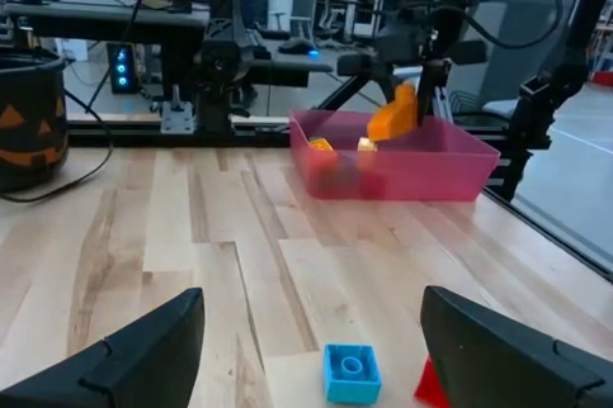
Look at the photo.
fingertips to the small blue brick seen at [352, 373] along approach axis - 11.5 centimeters.
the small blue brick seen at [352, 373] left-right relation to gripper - Right.
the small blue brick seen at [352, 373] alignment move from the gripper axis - Right 3.5 centimeters / down 11.6 centimeters.
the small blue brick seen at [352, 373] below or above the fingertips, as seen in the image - Below.
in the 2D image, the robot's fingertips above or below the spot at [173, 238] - Below.
